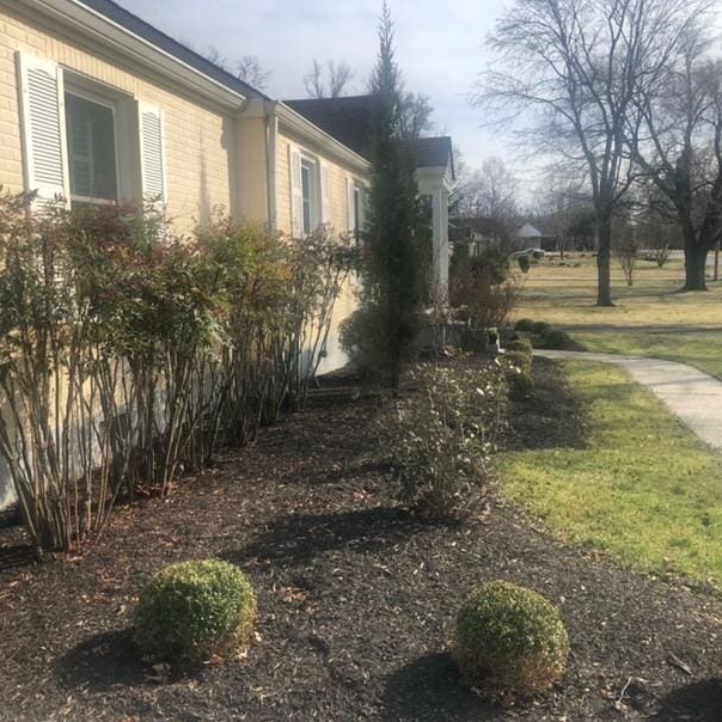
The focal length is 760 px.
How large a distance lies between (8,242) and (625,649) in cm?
328

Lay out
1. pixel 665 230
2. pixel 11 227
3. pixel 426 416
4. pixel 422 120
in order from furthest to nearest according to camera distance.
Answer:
pixel 665 230, pixel 422 120, pixel 426 416, pixel 11 227

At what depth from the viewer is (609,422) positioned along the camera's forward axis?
7820 millimetres

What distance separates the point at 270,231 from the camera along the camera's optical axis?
739 cm

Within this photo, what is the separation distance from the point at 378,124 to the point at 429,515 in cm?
560

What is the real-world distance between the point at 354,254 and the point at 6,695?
6.50 meters

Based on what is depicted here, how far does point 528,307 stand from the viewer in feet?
89.8

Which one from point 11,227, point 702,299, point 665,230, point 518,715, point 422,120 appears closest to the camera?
point 518,715

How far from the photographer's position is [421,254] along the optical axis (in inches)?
356

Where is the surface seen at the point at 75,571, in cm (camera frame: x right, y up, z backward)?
(-145, -107, -386)

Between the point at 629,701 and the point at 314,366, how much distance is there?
7428 mm

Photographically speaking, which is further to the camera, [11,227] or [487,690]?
[11,227]

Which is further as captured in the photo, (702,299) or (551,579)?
(702,299)

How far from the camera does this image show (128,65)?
6362 mm

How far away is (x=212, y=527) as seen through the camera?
14.8 feet

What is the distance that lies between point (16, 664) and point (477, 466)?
102 inches

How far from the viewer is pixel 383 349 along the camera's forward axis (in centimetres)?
905

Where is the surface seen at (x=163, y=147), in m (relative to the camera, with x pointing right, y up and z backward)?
(-1.80, 1.94, -6.91)

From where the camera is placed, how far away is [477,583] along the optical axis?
12.1 feet

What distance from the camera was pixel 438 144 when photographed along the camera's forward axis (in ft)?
59.2

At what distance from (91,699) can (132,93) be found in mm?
5140

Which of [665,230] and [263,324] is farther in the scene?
[665,230]

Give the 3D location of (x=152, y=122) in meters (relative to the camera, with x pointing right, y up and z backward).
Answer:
(-1.84, 2.11, -6.73)
